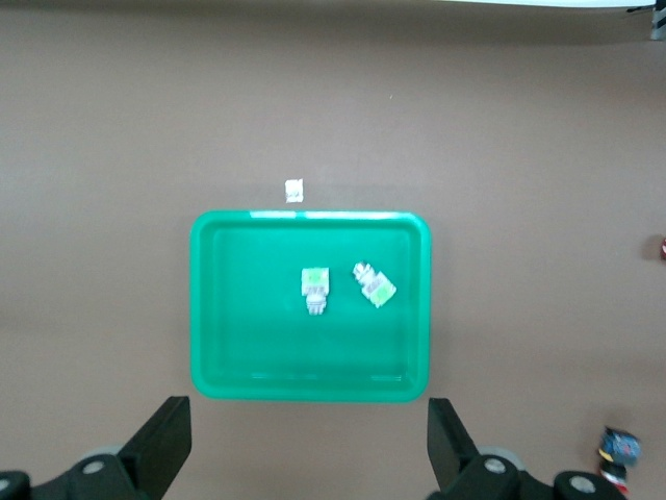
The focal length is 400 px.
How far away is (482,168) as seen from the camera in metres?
0.569

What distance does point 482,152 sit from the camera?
567 mm

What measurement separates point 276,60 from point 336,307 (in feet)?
1.187

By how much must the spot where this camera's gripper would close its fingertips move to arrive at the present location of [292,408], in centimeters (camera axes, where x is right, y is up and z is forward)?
(-5.4, -16.8, 43.7)

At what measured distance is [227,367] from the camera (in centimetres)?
59.5

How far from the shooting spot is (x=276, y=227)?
57.8 cm

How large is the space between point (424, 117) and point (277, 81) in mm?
214

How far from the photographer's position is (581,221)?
56.9cm

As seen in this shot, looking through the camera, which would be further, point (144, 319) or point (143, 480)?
point (144, 319)

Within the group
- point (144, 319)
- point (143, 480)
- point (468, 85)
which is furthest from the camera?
point (144, 319)

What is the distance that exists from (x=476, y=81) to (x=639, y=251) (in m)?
0.335

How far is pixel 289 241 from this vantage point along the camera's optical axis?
583 mm

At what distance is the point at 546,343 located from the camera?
582 millimetres

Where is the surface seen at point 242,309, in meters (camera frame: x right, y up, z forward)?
(-0.137, -0.081, 0.591)

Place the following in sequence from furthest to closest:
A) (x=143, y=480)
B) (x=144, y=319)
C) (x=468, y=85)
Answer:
1. (x=144, y=319)
2. (x=468, y=85)
3. (x=143, y=480)

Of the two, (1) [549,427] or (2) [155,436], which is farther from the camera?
(1) [549,427]

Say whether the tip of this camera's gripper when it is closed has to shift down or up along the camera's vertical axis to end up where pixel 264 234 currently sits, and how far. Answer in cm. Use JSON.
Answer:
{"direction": "up", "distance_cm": 9.1}

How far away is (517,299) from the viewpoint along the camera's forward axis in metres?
0.579

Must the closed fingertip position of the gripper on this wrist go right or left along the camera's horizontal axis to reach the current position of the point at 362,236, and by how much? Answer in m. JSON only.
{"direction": "right", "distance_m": 0.048}

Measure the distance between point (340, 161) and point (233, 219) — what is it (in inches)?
6.73

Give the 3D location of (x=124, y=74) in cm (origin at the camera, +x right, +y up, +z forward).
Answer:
(-30.5, 25.9, 57.6)

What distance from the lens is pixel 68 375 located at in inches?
24.01

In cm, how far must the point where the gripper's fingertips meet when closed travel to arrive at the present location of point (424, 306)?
41.2

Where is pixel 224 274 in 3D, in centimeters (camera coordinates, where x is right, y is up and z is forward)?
(-16.3, -2.9, 58.8)

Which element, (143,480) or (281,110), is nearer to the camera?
(143,480)

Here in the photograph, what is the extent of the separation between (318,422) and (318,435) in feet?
0.069

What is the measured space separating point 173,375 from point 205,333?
0.322 feet
